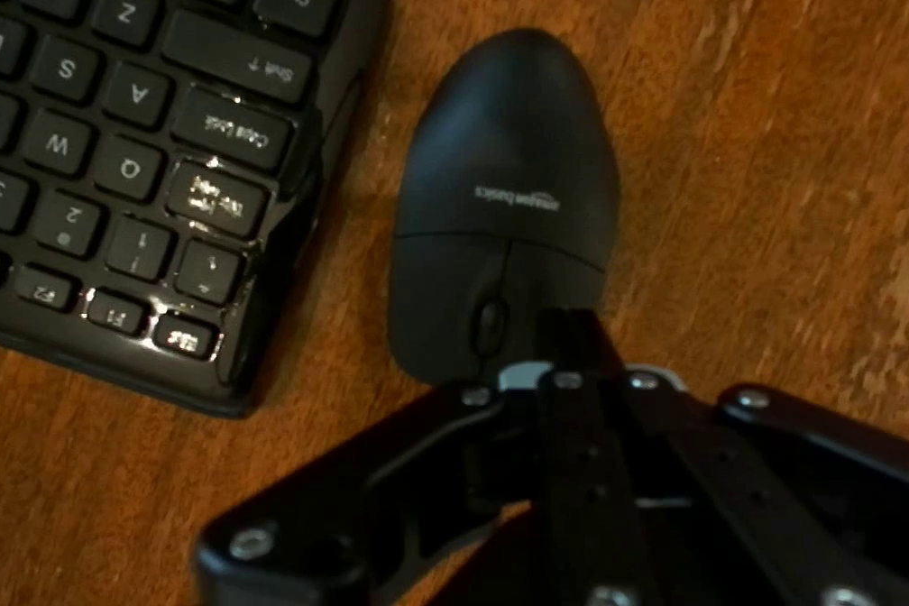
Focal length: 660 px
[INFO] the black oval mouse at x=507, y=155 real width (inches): 2
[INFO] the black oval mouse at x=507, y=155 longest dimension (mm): 96
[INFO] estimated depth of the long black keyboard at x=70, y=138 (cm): 17
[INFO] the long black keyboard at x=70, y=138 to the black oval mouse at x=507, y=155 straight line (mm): 113
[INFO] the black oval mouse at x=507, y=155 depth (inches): 7
